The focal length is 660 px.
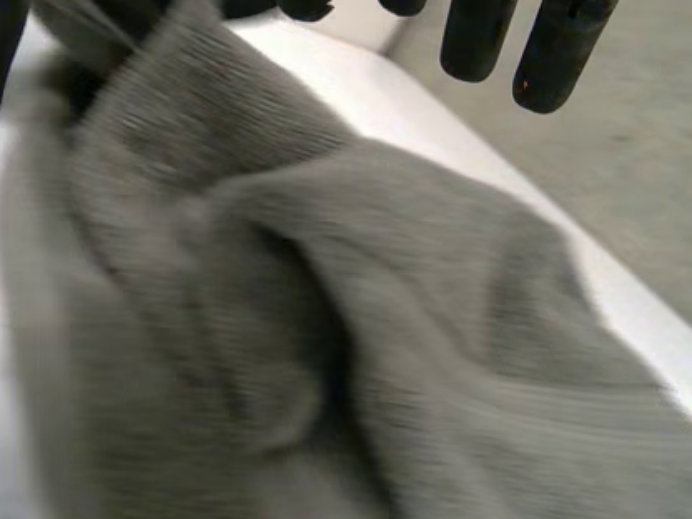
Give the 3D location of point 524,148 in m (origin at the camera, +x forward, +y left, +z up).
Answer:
(0.818, -0.215, 0.135)

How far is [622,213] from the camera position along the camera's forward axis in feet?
2.432

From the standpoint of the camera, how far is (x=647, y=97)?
0.726 metres

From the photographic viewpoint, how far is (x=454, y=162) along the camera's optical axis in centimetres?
71.2

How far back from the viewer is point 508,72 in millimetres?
836

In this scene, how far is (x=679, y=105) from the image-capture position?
0.705m

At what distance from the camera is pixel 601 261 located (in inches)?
28.00

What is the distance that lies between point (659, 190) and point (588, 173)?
78mm

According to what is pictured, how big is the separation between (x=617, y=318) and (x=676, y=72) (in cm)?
28.5

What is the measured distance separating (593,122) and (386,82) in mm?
248

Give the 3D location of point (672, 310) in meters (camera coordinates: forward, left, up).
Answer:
(0.705, -0.331, -0.051)

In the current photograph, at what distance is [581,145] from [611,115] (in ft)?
0.145

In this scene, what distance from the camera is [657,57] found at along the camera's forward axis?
2.360ft

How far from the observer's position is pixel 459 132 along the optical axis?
82.7cm

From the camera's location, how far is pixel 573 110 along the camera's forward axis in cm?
77.9

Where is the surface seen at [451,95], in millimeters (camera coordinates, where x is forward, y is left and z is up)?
(889, -139, 219)
